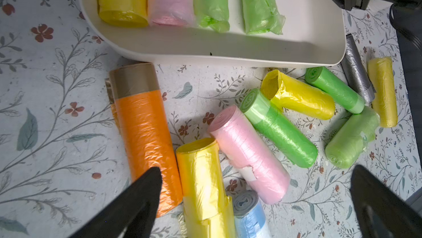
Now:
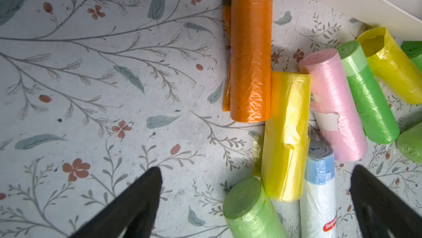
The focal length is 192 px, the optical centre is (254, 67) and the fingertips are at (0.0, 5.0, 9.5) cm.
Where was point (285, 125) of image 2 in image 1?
[197, 202]
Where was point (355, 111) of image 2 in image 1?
[269, 154]
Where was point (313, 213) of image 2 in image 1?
out of view
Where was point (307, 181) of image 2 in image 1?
out of view
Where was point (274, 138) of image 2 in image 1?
[192, 217]
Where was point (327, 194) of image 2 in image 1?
out of view
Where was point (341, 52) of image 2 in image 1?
[244, 105]
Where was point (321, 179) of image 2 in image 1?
[251, 233]
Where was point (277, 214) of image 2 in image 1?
out of view
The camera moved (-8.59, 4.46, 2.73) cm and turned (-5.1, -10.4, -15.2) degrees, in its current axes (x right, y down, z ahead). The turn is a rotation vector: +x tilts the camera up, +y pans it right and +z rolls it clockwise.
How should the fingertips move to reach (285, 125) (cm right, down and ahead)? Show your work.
Match in image 1: (197, 202)
Lens distortion: small
Without the rotation = (197, 202) rotated by (5.1, 10.4, 15.2) degrees = (207, 159)
Shift in x = 207 − 285 = -78 px
Pixels from centre = 207 − 254 = -47 px
Depth = (focal length × move right − pixels from centre × move ahead) / shift = (192 × (-8.59) − (-47) × 2.73) / (-78) = (-1649.28 − (-128.31)) / (-78) = -1520.97 / (-78) = 19.5 cm
Right of the camera ≈ 3.2 cm
Down from the camera ≈ 5.5 cm
Offset = (right, down, depth) − fingertips = (3.2, 5.5, 19.5) − (0.0, 5.0, 9.5) = (3.2, 0.5, 10.0) cm
If I closed now, would that point be between the fingertips? no
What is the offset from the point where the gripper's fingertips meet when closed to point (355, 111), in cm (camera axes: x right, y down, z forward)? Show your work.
Match in image 1: (269, 154)
Lens distortion: small
Without the rotation = (269, 154) rotated by (5.1, 10.4, 15.2) degrees = (282, 141)
Shift in x = 282 − 355 = -73 px
Pixels from centre = 282 − 254 = 28 px
Depth = (focal length × move right − pixels from centre × move ahead) / shift = (192 × (-8.59) − 28 × 2.73) / (-73) = (-1649.28 − 76.44) / (-73) = -1725.72 / (-73) = 23.6 cm
Right of the camera ≈ 12.4 cm
Down from the camera ≈ 5.2 cm
Offset = (right, down, depth) − fingertips = (12.4, 5.2, 23.6) − (0.0, 5.0, 9.5) = (12.4, 0.2, 14.1) cm
If I closed now, would that point be between the fingertips? no
